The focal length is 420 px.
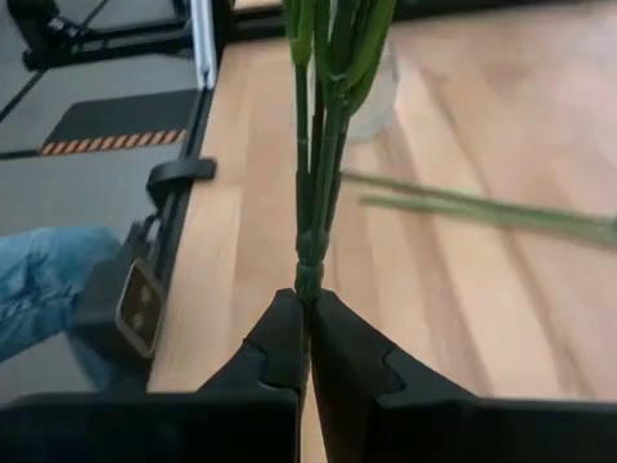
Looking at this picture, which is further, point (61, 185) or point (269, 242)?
point (61, 185)

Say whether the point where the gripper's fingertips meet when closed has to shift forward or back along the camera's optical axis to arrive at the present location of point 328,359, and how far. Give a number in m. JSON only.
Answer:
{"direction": "back", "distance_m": 0.027}

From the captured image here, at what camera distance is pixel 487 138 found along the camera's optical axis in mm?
360

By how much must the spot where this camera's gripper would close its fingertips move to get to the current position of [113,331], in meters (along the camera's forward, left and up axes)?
(0.095, 0.100, -0.032)

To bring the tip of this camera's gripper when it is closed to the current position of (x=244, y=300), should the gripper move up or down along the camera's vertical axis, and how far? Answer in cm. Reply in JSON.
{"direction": "down", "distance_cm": 2.5}

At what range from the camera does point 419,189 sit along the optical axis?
1.063 feet

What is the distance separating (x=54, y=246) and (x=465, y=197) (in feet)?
1.576

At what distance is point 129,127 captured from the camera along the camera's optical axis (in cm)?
199.9

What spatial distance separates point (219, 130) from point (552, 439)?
0.399 metres

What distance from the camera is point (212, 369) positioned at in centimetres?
23.6

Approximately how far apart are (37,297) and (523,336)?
0.520 m

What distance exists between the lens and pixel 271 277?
0.911ft

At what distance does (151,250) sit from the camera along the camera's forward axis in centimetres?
30.3

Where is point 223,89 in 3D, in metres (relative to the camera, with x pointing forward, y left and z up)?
(0.459, 0.096, 0.159)

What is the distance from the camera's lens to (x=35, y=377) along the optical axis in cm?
108.9

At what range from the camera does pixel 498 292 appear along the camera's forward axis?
0.260 m

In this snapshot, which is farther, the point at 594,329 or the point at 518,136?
the point at 518,136

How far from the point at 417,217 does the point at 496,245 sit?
0.054 metres

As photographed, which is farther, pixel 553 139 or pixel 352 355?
pixel 553 139

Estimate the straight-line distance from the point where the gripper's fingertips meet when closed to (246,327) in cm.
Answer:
15.4

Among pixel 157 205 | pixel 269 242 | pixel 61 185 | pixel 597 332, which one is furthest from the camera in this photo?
pixel 61 185

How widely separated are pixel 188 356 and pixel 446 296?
0.159 metres

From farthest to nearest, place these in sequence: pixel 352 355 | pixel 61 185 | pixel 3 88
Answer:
pixel 3 88, pixel 61 185, pixel 352 355

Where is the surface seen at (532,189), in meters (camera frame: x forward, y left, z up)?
(0.316, -0.161, 0.030)

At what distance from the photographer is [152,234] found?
0.315 meters

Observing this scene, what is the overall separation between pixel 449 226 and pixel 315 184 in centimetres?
22.6

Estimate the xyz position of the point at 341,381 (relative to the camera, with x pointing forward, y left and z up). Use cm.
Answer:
(7.6, -0.6, -2.7)
